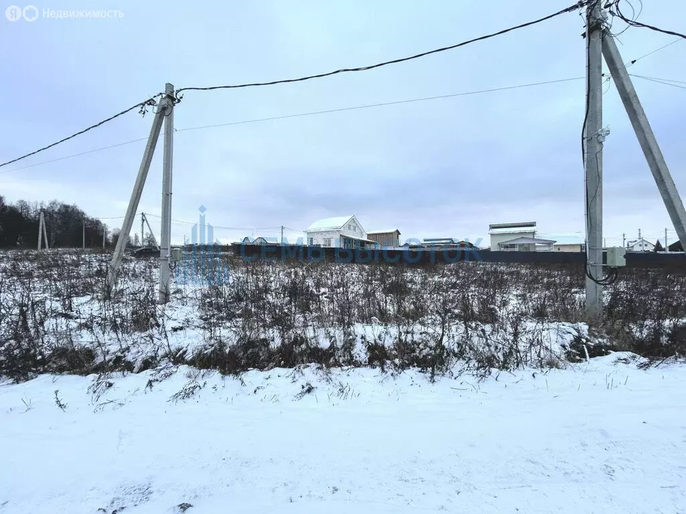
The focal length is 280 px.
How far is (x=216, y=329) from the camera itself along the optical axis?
454cm

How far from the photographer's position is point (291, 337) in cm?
427

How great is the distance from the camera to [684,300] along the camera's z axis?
6148 mm

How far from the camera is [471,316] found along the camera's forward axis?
16.6 ft

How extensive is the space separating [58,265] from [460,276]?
1381 cm

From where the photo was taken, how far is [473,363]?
12.4 feet

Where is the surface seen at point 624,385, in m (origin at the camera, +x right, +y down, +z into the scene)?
(3.25, 1.49, 3.26)

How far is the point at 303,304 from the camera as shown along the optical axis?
5.77 m

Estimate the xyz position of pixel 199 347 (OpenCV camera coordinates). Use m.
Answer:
(-2.06, 1.30, 4.04)

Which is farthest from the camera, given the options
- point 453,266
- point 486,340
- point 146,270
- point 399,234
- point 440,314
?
point 399,234

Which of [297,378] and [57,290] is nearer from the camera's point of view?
[297,378]

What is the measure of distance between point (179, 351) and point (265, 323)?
1.26 m

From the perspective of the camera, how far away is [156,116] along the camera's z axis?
6176mm

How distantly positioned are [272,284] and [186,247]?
11572 mm

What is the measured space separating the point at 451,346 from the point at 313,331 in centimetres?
207

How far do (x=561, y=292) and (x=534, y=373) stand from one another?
4818 millimetres

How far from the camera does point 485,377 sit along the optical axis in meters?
3.47

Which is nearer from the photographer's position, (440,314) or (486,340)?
(486,340)

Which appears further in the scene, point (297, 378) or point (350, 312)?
point (350, 312)

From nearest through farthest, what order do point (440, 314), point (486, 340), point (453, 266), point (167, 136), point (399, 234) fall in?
point (486, 340) < point (440, 314) < point (167, 136) < point (453, 266) < point (399, 234)

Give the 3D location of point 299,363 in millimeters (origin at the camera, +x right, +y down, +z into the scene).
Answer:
(-586, 1448, 3811)

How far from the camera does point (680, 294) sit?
6750 millimetres

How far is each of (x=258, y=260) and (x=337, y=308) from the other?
8096 mm
